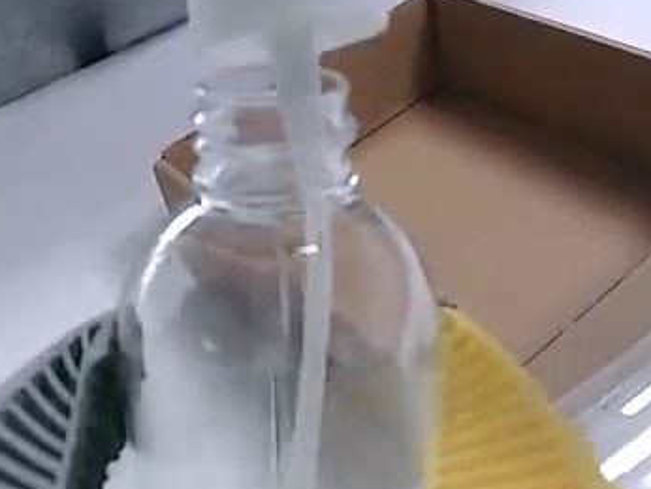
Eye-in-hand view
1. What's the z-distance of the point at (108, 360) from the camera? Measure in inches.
approx. 4.5 in
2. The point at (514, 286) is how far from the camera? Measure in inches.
approx. 12.7 in
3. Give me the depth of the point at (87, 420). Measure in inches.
approx. 4.0 in
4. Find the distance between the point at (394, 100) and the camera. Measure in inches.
approx. 15.5 in
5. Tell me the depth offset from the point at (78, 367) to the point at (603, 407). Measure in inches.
approx. 6.1 in
